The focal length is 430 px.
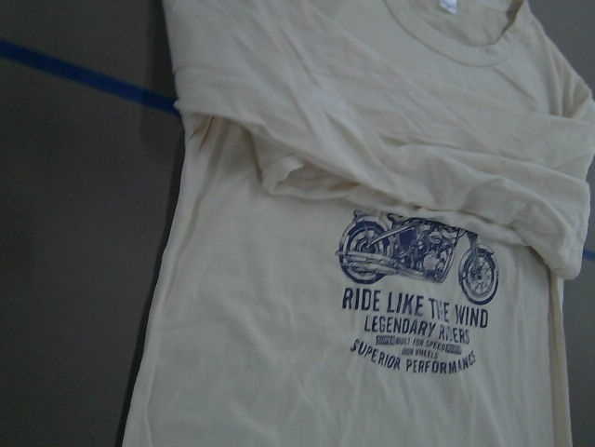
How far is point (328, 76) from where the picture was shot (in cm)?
31.8

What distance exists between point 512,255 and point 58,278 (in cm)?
37.4

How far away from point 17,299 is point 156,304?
7.1cm

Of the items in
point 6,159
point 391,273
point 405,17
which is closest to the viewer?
point 6,159

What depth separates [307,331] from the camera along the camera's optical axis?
11.87 inches

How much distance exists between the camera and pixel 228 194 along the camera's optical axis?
280 mm

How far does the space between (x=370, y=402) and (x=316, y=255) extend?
11.7cm

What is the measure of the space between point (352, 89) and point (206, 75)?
123 mm

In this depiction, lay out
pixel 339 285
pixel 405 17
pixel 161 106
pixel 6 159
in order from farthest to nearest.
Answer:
pixel 405 17
pixel 339 285
pixel 161 106
pixel 6 159

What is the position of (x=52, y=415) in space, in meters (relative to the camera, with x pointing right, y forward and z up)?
(-0.132, 0.231, -0.102)

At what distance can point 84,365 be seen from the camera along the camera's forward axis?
0.239 meters

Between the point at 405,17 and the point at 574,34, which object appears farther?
the point at 574,34

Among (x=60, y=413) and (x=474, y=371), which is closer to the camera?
(x=60, y=413)

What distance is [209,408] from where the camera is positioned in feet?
0.878

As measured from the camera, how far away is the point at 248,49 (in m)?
0.267

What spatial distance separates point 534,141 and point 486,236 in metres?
0.116

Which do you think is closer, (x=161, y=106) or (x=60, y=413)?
(x=60, y=413)

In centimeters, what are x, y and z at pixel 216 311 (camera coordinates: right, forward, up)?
(-5.2, 27.2, -5.4)

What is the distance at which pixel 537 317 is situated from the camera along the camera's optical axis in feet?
1.372

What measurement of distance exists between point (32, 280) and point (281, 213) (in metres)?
0.152

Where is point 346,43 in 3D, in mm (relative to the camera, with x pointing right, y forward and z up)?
(37, 329, 139)

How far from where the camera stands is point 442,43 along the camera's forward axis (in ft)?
1.245

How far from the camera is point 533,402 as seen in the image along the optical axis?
407mm
